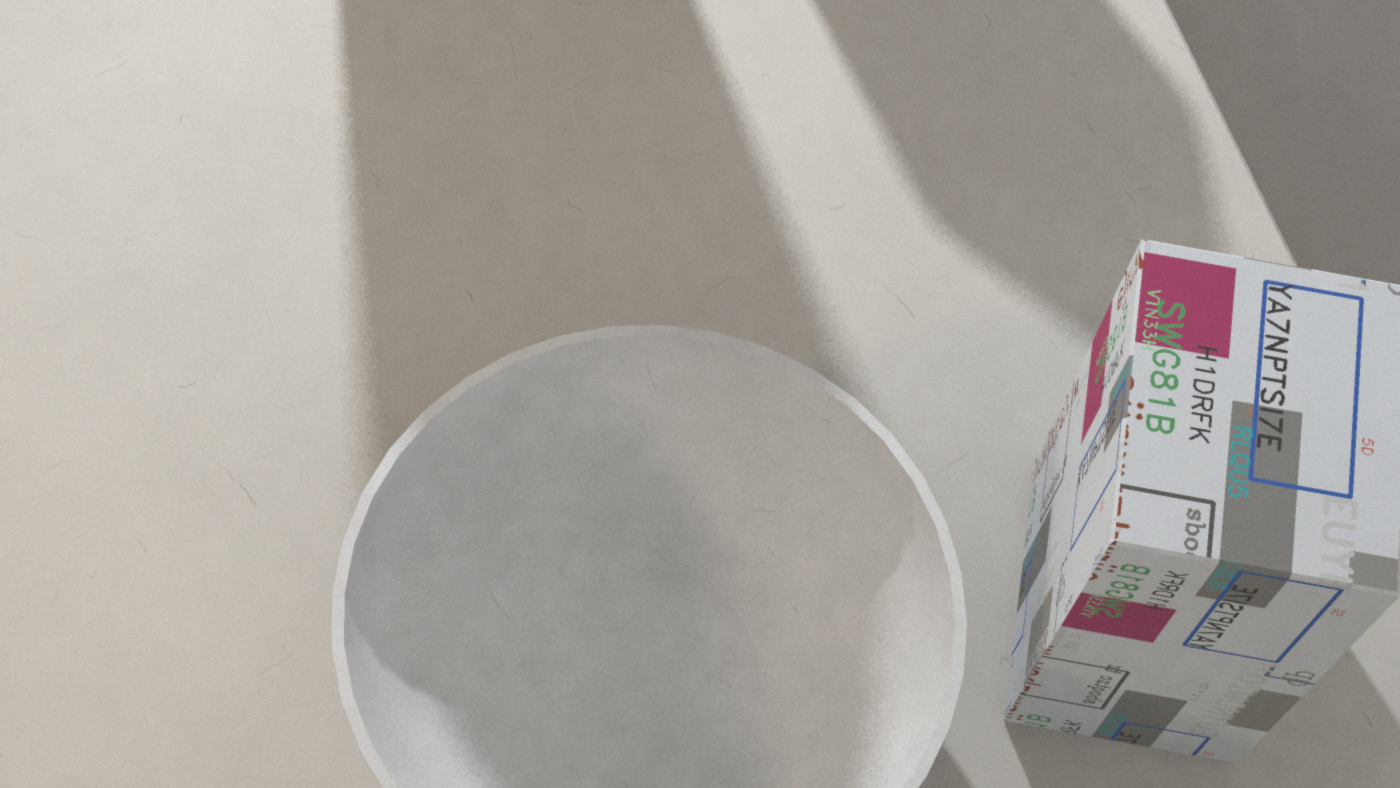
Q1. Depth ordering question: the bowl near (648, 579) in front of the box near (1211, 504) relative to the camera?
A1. No.

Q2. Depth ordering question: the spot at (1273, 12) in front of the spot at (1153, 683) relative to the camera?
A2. No.

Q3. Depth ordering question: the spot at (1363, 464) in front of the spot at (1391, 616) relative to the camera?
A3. Yes.

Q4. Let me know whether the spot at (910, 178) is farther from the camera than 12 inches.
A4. Yes.

